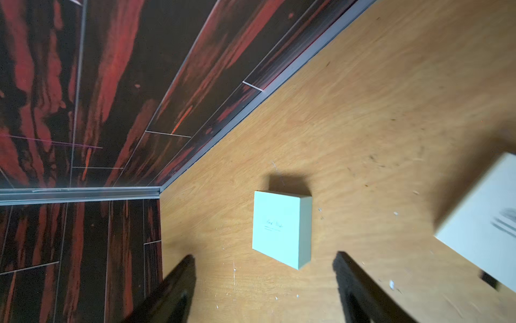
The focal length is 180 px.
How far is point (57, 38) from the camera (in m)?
0.209
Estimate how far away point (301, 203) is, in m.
0.254
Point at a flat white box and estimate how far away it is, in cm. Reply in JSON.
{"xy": [282, 229], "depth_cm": 26.7}
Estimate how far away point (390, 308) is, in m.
0.066
